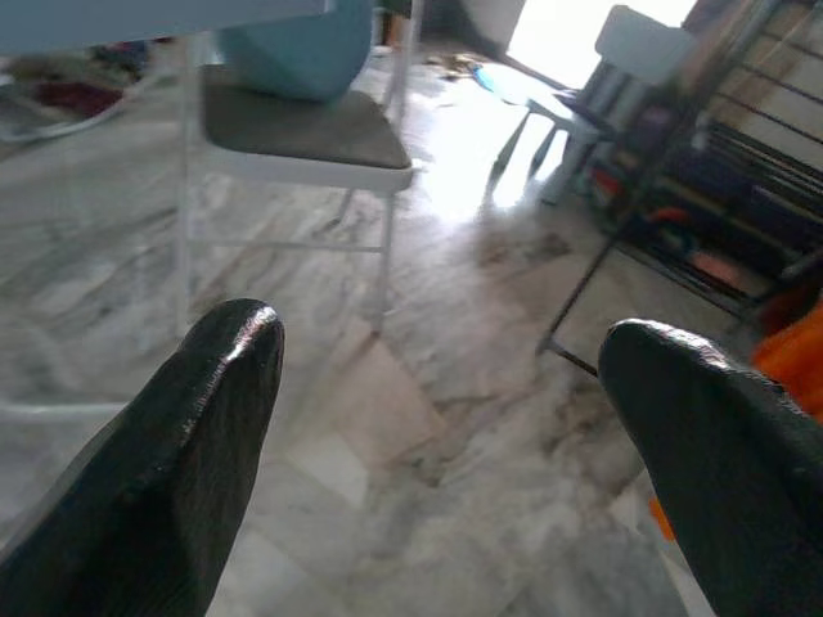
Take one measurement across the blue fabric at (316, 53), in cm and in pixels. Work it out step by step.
True span ~ 23.7 cm
Opposite edges: (238, 74), (370, 40)
Span in the image = sqrt((370 - 238)**2 + (74 - 40)**2) = 136 px
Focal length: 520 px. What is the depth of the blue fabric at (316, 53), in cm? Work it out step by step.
Distance = focal length * true span / span in the image = 520 * 23.7 / 136 = 90.6 cm
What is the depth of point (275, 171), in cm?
80.7
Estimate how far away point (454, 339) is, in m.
1.189
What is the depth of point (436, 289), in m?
1.297
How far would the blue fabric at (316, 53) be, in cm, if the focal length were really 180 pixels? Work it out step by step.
Distance = focal length * true span / span in the image = 180 * 23.7 / 136 = 31.4 cm
